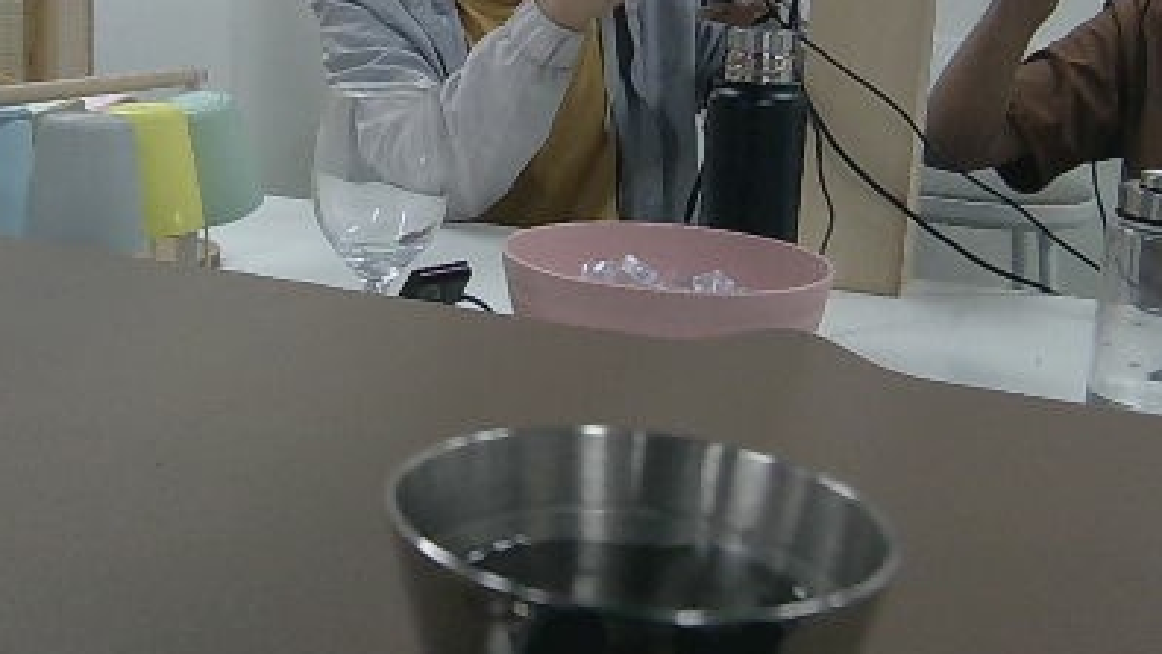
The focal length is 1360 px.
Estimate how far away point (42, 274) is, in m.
0.674
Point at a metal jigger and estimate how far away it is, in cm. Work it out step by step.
Pixel: (570, 643)
Opposite edges: (424, 643), (858, 643)
Size in the image = 858 - 424 = 434 px
Physical size ~ 3.7 cm
Distance from the camera = focal length * physical size / size in the image = 1360 * 3.7 / 434 = 11.6 cm
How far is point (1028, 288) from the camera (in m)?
1.203
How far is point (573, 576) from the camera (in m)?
0.147
